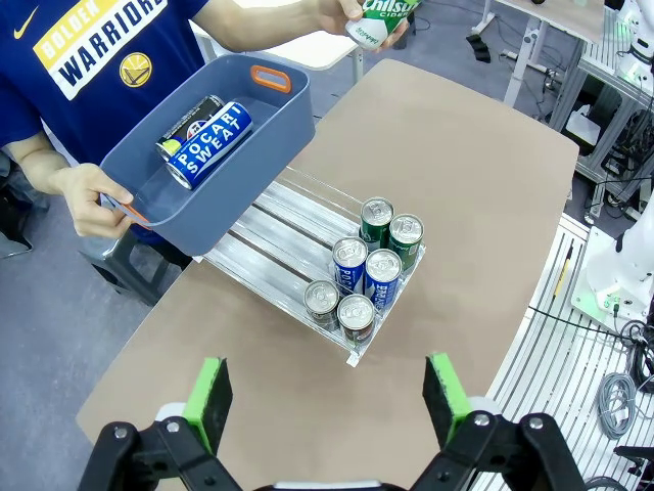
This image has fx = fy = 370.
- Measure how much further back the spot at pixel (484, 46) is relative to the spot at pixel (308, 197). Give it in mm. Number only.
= 1388
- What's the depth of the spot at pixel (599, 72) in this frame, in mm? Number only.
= 1098
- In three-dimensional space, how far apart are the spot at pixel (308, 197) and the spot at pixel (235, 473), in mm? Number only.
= 540
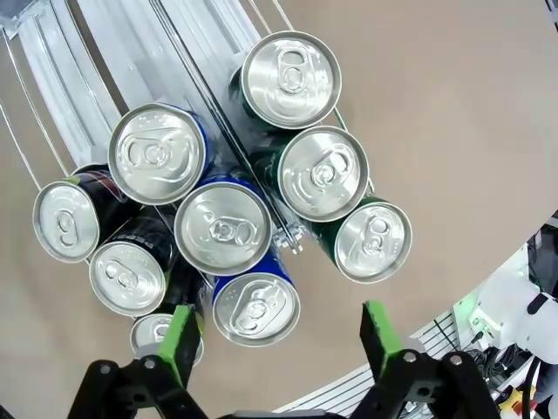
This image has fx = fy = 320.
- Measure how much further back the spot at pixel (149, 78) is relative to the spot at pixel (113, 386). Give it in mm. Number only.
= 175
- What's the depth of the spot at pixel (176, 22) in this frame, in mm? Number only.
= 246
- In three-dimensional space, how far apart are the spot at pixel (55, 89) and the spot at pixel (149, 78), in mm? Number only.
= 103
